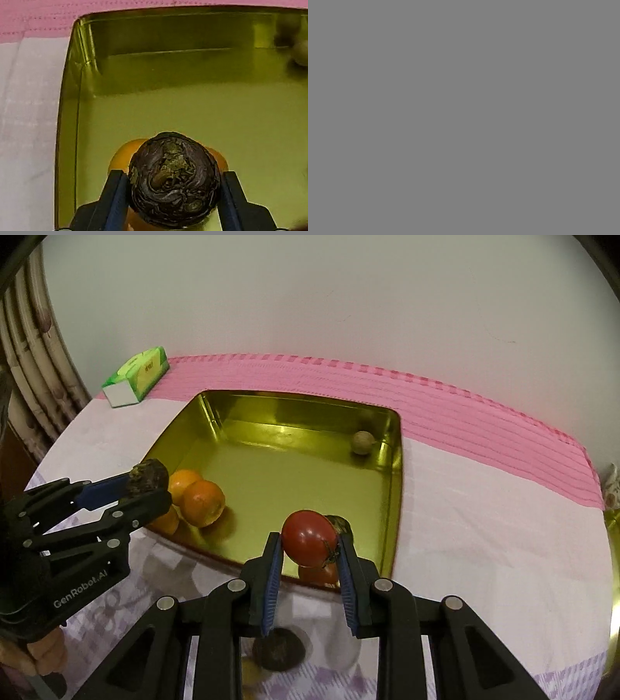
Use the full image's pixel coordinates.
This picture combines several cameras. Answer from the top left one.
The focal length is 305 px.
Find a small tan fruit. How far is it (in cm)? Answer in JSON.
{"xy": [305, 52], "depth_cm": 25.4}
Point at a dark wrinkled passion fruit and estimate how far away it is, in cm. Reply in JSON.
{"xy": [173, 185], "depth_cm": 10.6}
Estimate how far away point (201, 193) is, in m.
0.107
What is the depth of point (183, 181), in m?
0.106
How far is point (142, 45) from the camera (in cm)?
25.6
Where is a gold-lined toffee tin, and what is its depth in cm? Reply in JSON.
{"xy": [91, 81], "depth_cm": 24.4}
